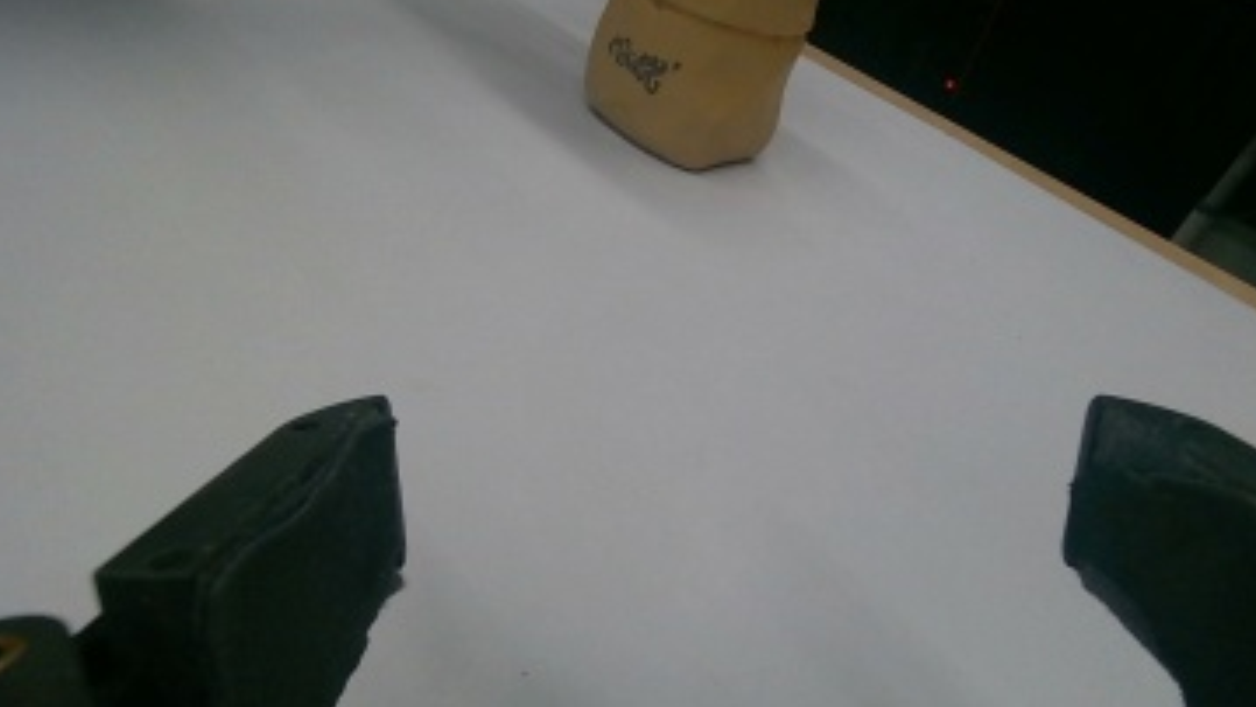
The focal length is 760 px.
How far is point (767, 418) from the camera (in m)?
0.206
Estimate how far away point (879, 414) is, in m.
0.221
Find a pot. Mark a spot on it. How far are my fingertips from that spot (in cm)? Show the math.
Where the fingertips would meet: at (730, 422), depth ≈ 11.2 cm
Pot: at (701, 54), depth ≈ 28.3 cm
Forward = object depth - fingertip depth = 28.3 - 11.2 = 17.1 cm
Right of the fingertips ≈ 0.3 cm
Down from the fingertips ≈ -12.7 cm
Straight-line distance = √(forward² + right² + down²) = √(17.1² + 0.3² + (-12.7)²) = 21.3 cm
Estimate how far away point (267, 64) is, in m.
0.291
